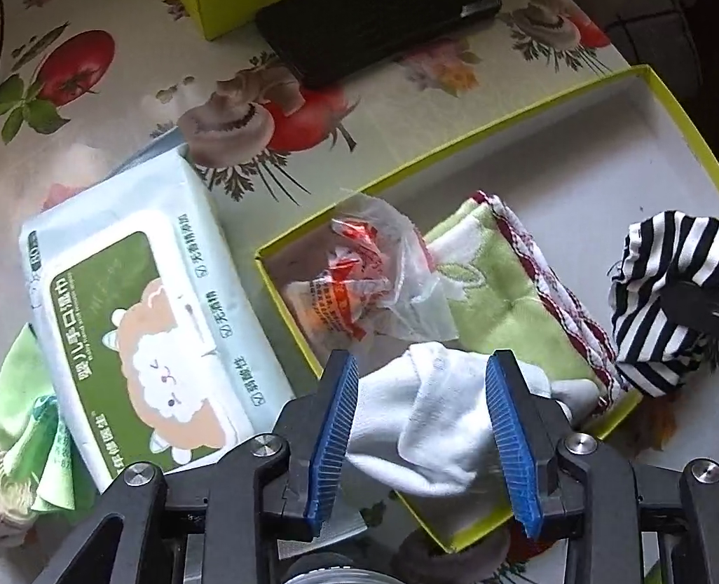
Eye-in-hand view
What's the extra depth of pixel (277, 342) beyond pixel (631, 480)? Use centimetres.
13 centimetres
Is the camera more than 12 centimetres away from pixel (703, 472)?
nope
i need the depth for pixel (689, 55)
Use centimetres.
47 centimetres
When you look at this picture and think about how far things are from the camera, which would you say is nearer, pixel (291, 158) or pixel (336, 441)?
pixel (336, 441)
What's the camera's distance to pixel (293, 298)? Use centimetres.
18 centimetres
